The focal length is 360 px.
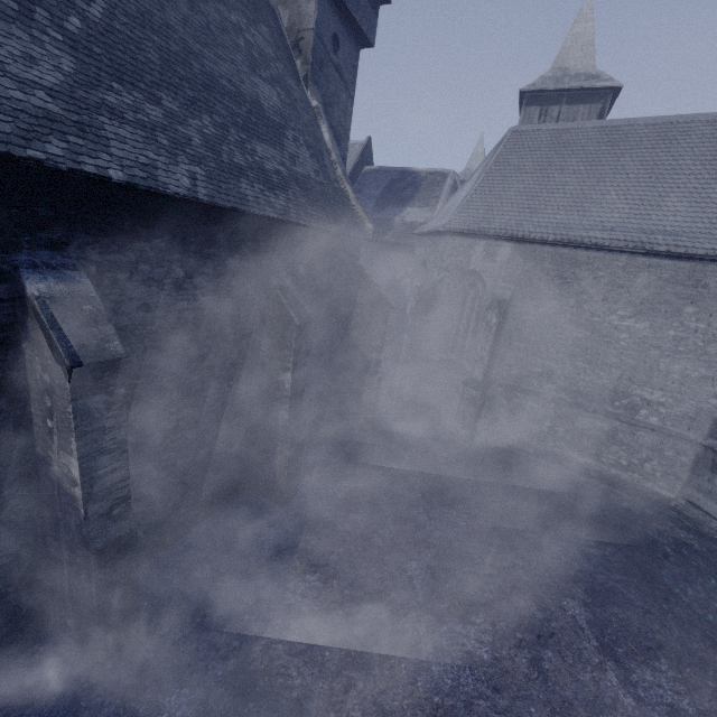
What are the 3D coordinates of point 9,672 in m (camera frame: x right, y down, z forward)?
(-5.04, 4.54, 5.18)

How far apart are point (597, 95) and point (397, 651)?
76.6 feet

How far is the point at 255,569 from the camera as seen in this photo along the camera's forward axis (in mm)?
7336

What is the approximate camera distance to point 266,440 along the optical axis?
352 inches

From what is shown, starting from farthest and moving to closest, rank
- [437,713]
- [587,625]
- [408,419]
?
1. [408,419]
2. [587,625]
3. [437,713]

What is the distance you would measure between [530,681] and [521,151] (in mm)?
16419

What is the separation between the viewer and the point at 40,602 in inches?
215

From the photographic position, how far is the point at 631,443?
38.1 ft

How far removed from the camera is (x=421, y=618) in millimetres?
6816

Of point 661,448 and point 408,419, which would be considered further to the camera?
point 408,419

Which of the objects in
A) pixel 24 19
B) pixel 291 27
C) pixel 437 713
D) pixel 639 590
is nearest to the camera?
pixel 24 19

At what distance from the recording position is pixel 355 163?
22.8m

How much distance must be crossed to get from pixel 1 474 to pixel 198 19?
9196 millimetres

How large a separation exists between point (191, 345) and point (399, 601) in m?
6.45

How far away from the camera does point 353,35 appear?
499 inches

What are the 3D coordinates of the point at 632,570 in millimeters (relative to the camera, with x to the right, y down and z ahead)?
(6668, 5168, 8727)

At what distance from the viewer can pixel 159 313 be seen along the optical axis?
6.06m

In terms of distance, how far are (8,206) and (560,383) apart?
564 inches

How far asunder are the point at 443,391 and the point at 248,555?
9997 millimetres

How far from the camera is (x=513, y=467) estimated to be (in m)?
12.6

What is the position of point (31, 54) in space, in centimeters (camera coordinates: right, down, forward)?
(-400, -372, 439)

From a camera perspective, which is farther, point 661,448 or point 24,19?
point 661,448

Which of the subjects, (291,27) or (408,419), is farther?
(408,419)
